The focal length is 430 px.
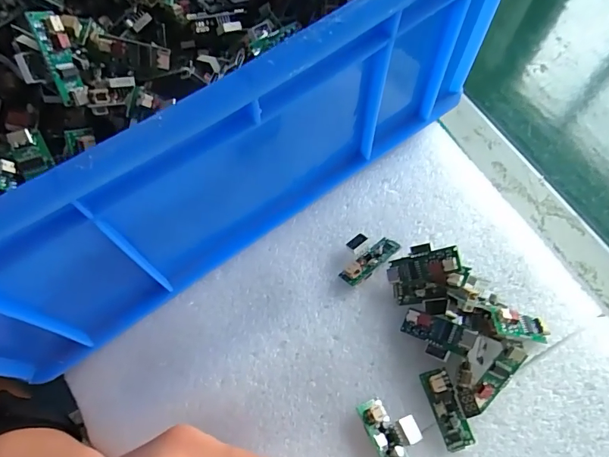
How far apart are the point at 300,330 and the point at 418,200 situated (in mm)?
110

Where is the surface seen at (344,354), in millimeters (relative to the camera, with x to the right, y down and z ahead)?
(21, 68, 230)

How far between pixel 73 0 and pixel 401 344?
25.1 centimetres

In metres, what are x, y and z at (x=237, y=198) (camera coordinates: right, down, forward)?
(-0.039, -0.017, 0.254)

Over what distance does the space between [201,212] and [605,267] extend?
0.860 ft

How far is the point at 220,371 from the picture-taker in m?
0.230

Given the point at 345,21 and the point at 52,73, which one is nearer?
the point at 345,21

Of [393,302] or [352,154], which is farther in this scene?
[352,154]

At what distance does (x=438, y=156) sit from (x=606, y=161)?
0.477 feet

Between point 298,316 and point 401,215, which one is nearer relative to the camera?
point 298,316

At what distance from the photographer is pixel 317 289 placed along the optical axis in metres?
0.248

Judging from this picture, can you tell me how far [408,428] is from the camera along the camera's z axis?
20.5cm

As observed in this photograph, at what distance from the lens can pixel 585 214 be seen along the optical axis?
1.002 ft

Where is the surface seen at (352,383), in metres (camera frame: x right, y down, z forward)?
(0.025, 0.082, 0.224)

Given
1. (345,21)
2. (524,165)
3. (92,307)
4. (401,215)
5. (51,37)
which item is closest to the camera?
(345,21)

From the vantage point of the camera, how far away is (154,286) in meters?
0.240

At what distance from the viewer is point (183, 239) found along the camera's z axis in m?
0.246

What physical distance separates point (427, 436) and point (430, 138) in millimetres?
184

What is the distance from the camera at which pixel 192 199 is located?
0.239 m

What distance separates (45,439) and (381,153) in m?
0.249

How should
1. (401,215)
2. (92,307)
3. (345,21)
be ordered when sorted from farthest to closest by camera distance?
1. (401,215)
2. (92,307)
3. (345,21)

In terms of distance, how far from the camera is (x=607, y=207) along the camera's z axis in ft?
1.014

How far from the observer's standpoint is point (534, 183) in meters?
0.311
